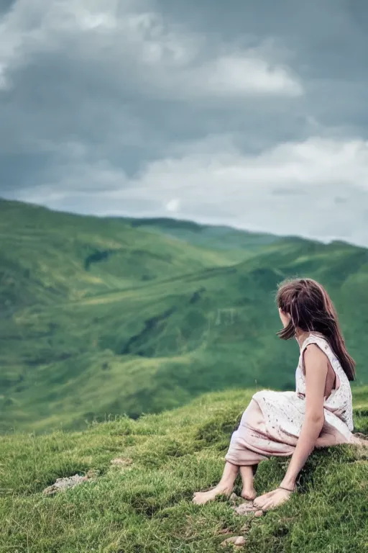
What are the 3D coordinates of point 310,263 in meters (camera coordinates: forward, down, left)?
(25.44, -0.51, -5.12)

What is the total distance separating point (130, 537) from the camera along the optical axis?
467 centimetres

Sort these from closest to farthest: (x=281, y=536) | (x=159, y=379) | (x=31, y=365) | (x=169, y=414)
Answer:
(x=281, y=536) < (x=169, y=414) < (x=159, y=379) < (x=31, y=365)

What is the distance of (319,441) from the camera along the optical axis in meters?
5.02

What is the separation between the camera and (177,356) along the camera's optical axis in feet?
66.9

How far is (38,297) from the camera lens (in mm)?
25281

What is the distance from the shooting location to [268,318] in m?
21.9

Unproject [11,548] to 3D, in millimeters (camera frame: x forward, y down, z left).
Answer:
(4766, 2062, 1314)

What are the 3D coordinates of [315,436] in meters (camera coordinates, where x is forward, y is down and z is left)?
(4.73, 1.21, -0.99)

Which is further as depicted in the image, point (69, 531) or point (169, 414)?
point (169, 414)

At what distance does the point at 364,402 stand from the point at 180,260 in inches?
799

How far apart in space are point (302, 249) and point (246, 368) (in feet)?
28.0

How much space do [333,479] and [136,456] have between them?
2929 millimetres

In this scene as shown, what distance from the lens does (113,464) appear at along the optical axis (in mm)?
6926

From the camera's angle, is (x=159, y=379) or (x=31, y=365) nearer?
(x=159, y=379)

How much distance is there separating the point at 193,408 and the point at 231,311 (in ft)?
40.4

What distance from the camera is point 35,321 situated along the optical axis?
24406 mm

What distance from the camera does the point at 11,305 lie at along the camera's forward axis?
82.3ft

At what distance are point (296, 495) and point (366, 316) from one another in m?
16.3

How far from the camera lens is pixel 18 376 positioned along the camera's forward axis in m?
22.0

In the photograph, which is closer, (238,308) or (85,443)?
(85,443)

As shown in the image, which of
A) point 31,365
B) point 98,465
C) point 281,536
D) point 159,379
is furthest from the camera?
point 31,365

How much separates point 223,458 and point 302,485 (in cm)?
169
